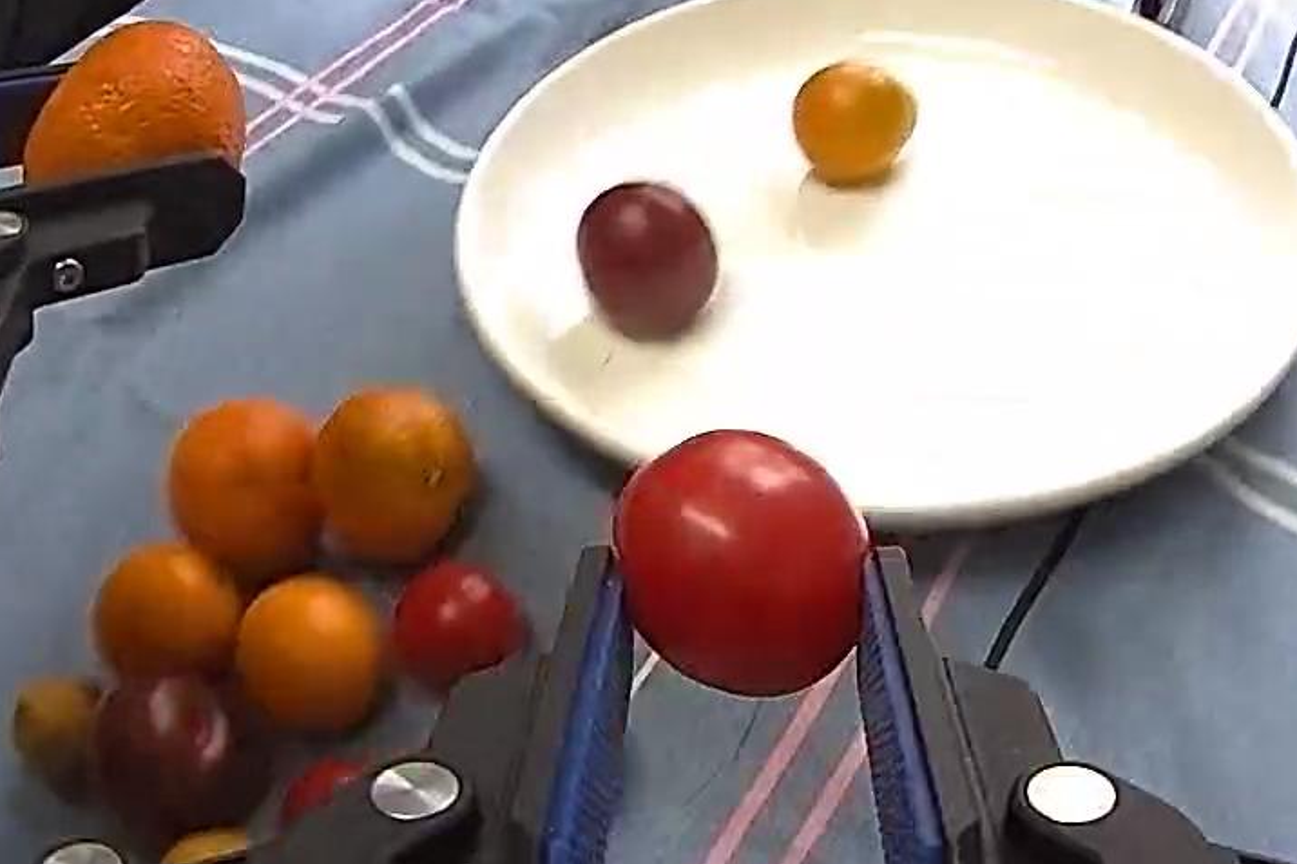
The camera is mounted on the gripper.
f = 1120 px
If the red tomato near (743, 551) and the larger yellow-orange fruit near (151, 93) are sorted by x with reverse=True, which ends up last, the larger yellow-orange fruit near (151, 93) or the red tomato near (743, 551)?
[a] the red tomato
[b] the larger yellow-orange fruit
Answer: b
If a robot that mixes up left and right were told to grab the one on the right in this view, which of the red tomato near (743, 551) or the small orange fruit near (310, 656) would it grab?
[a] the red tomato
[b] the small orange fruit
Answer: b
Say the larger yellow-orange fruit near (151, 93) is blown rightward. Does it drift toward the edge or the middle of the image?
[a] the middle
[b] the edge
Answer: a
